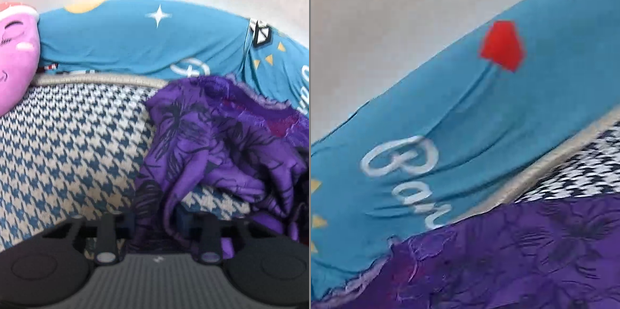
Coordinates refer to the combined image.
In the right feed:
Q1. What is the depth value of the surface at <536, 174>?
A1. 44.2 cm, roughly.

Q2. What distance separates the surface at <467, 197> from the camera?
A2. 46.0 cm or so.

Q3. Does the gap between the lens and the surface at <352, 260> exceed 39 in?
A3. No

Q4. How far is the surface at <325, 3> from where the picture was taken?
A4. Looks like 48.4 cm.

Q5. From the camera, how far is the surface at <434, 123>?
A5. Approximately 44.9 cm.

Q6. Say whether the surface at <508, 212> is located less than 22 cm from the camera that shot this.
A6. No

